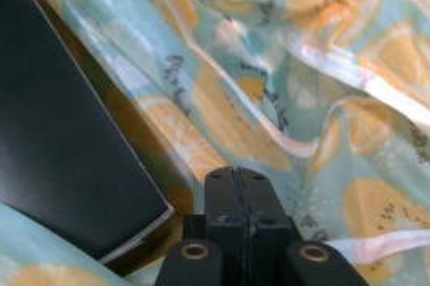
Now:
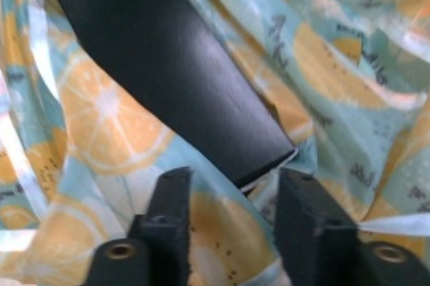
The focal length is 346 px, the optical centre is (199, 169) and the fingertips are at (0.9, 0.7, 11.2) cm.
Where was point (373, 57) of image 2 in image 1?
[275, 97]
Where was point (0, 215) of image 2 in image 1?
out of view
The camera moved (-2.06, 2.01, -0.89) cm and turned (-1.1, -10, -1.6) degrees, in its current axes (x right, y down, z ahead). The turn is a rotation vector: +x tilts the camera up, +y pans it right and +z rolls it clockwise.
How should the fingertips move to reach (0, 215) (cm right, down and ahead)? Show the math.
Match in image 1: out of view, so can't triangulate
Depth ≈ 17.0 cm
Right of the camera = (x - centre x) * depth / focal length = (0 - 199) * 17.0 / 346 = -9.8 cm
Down from the camera = (y - centre y) * depth / focal length = (215 - 169) * 17.0 / 346 = 2.3 cm
From the fingertips = (right, down, depth) - fingertips = (-9.8, 2.3, 17.0) - (0.9, 0.7, 11.2) = (-10.7, 1.6, 5.8) cm
Would the fingertips close on that exact spot? no
